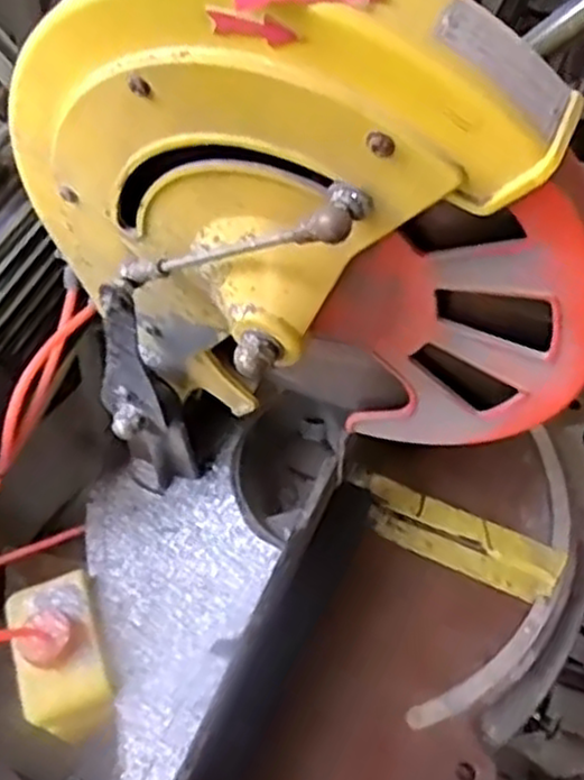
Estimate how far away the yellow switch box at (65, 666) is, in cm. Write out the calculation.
Endpoints: (40, 582), (76, 742)
True size ≈ 12.1 cm
Apparent size = √((76 - 40)² + (742 - 582)²) = 164 px
Focal length ≈ 810 px
Depth = focal length · true size / apparent size = 810 · 12.1 / 164 = 59.8 cm
